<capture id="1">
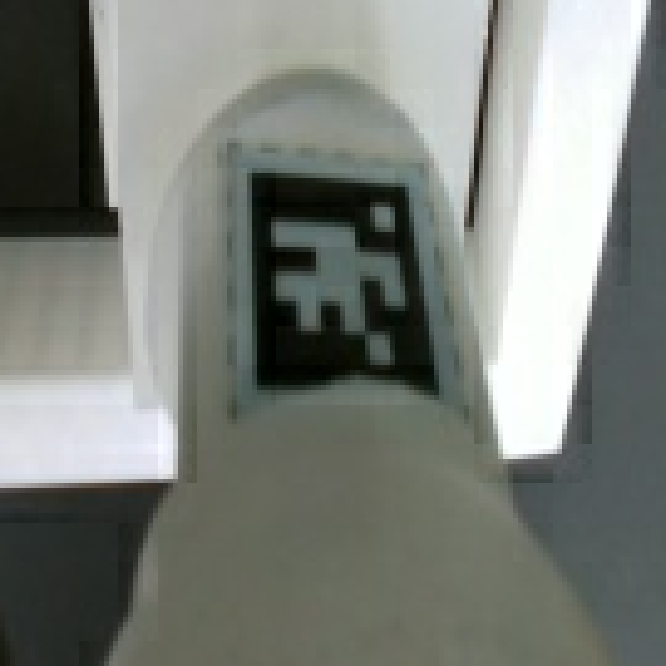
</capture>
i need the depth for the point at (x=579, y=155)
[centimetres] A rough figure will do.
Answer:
approx. 17 centimetres
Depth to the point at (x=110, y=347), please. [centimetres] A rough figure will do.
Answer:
approx. 19 centimetres
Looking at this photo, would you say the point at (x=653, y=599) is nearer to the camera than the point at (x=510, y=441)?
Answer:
no
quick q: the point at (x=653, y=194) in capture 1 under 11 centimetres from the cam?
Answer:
no
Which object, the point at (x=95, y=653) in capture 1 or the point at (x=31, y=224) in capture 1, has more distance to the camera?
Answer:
the point at (x=95, y=653) in capture 1
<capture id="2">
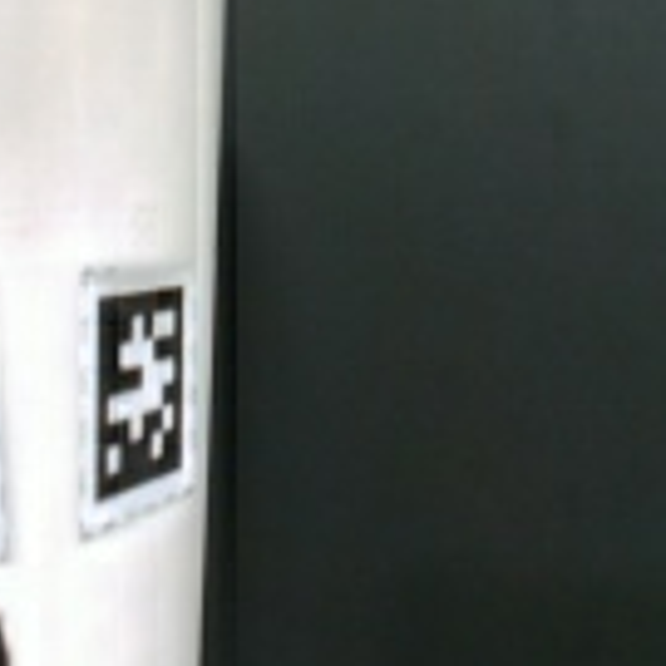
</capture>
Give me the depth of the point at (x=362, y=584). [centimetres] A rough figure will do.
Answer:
approx. 20 centimetres
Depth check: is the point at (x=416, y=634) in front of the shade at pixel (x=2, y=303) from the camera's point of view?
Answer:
no
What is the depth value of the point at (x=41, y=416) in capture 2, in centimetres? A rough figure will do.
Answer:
approx. 13 centimetres
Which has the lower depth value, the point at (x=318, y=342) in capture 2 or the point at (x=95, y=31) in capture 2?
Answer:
the point at (x=95, y=31) in capture 2
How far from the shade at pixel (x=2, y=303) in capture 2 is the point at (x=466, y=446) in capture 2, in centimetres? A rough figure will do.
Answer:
approx. 12 centimetres
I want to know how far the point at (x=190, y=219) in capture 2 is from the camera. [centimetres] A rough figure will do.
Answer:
approx. 15 centimetres
